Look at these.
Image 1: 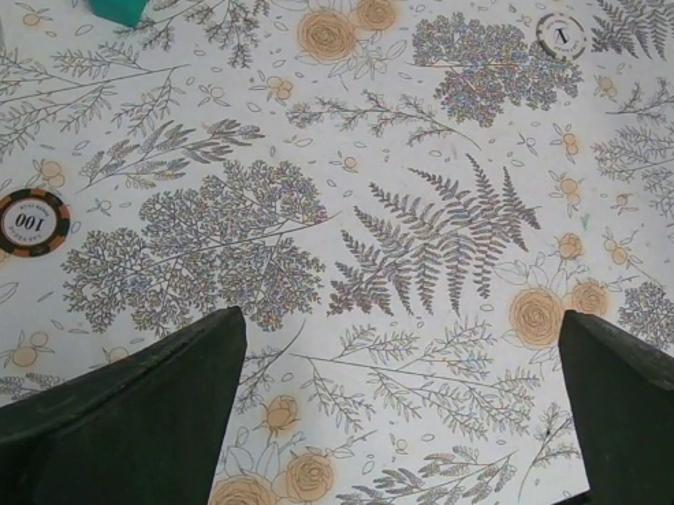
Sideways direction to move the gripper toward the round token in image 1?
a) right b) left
a)
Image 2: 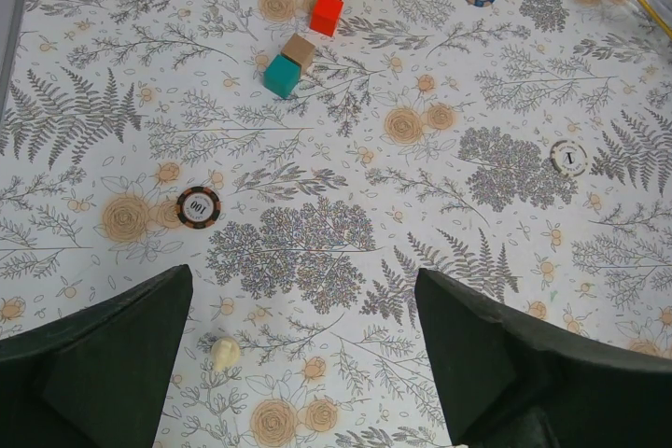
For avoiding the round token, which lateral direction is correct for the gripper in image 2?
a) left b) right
a)
